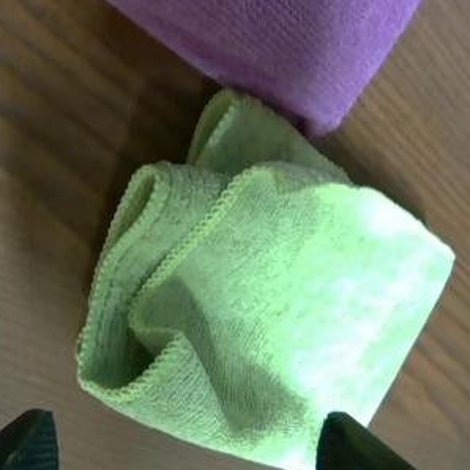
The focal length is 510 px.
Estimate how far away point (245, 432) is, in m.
0.18
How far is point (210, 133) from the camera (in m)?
0.19
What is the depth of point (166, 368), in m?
0.16
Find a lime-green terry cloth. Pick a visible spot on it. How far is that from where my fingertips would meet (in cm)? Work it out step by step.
Where the fingertips would meet: pixel (177, 436), depth ≈ 9.5 cm
Lime-green terry cloth: pixel (270, 276), depth ≈ 18.8 cm
Forward = object depth - fingertip depth = 18.8 - 9.5 = 9.3 cm
Right of the fingertips ≈ 3.3 cm
Down from the fingertips ≈ -2.6 cm
Total distance = √(forward² + right² + down²) = √(9.3² + 3.3² + (-2.6)²) = 10.2 cm
